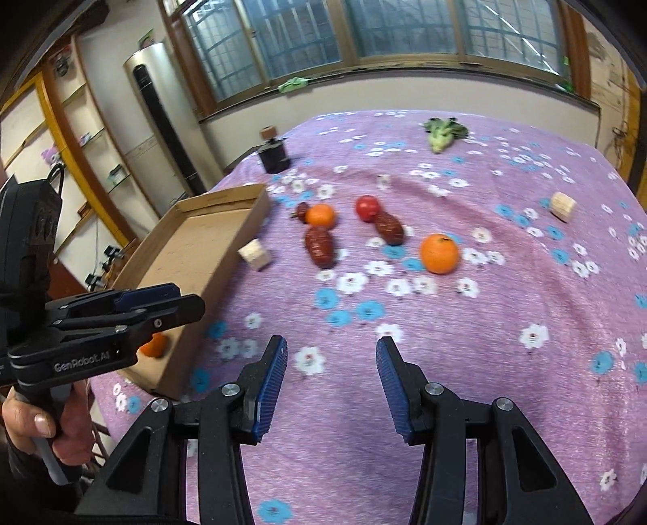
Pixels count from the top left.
whats closer to the camera the point at (385, 331) or the point at (425, 392)
Return JSON. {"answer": "point at (425, 392)"}
How far does the camera sit from the point at (403, 465) (mm)? Return JSON. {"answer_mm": 120}
What distance separates the point at (469, 189) from the camera (mm)? Return JSON. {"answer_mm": 277}
Which is further off, the point at (142, 301) or the point at (421, 208)? Return JSON. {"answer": "point at (421, 208)"}
Estimate the camera's range to the point at (176, 160). Answer in mm. Return JSON. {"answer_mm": 1506}
Work out how far the point at (385, 331) is from the point at (425, 392). Answer in mm. Return JSON. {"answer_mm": 115}
